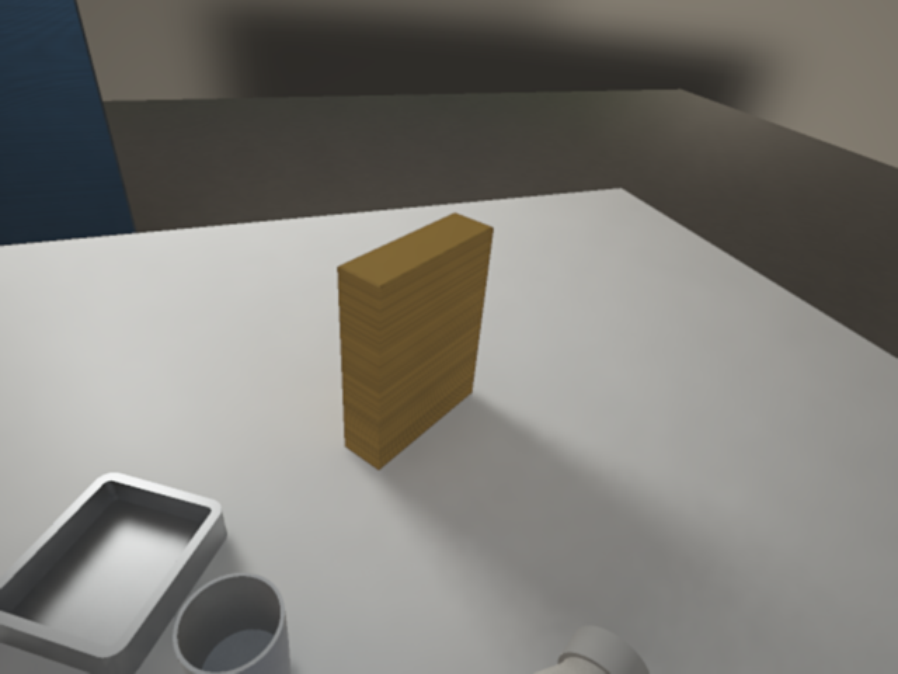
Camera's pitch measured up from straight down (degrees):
55°
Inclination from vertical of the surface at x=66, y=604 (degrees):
90°
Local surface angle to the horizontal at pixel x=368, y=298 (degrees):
90°
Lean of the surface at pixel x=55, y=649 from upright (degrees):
1°
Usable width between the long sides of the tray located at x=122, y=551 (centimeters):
5.6cm
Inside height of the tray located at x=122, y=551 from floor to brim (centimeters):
1.4cm
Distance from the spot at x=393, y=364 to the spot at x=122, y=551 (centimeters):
14.6cm
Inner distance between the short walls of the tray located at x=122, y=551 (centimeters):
6.5cm
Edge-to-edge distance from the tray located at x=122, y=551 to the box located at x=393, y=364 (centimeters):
7.4cm
